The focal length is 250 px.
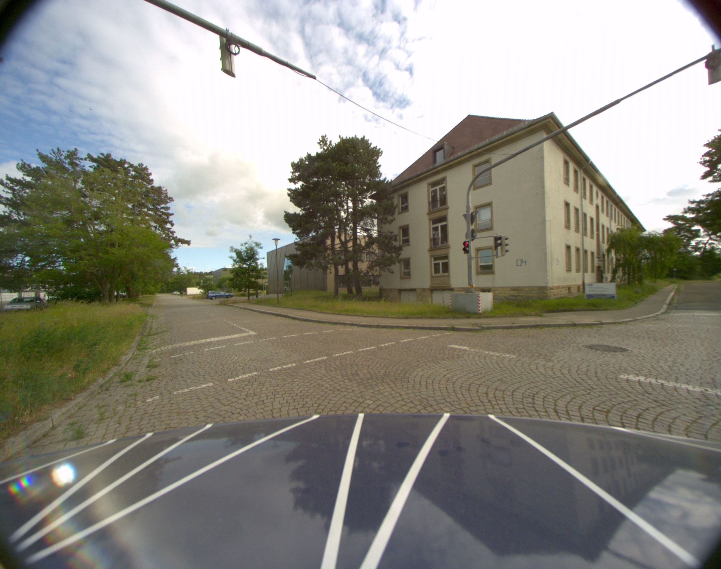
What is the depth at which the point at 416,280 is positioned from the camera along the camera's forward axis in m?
25.8

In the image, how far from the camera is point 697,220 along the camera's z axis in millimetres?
17657

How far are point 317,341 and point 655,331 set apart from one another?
10.6 metres

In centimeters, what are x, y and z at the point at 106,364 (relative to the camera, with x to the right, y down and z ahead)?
(-516, 155, 511)

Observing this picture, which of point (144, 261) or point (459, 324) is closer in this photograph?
point (459, 324)

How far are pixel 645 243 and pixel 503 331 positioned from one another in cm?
3033

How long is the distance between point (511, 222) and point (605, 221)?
21.4m

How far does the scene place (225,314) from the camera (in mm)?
17039

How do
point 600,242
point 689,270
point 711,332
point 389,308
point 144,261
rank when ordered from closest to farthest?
point 711,332 → point 389,308 → point 144,261 → point 600,242 → point 689,270

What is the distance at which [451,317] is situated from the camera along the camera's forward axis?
11.0 meters

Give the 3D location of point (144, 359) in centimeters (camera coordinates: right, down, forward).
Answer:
(-572, 189, 666)

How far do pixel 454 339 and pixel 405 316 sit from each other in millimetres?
4165

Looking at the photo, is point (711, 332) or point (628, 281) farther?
point (628, 281)

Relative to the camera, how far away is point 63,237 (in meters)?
25.3

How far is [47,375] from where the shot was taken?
4128mm

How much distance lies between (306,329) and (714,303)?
2228cm

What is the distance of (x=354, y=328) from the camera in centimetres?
1056

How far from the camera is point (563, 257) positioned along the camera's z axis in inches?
748

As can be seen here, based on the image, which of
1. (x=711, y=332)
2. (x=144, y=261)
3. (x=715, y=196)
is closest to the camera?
(x=711, y=332)

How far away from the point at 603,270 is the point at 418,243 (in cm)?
2227

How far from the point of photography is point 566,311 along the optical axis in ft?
44.5

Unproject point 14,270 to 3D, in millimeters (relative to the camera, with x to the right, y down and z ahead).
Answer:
(-39706, -1882, 28929)

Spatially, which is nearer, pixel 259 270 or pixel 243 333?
pixel 243 333
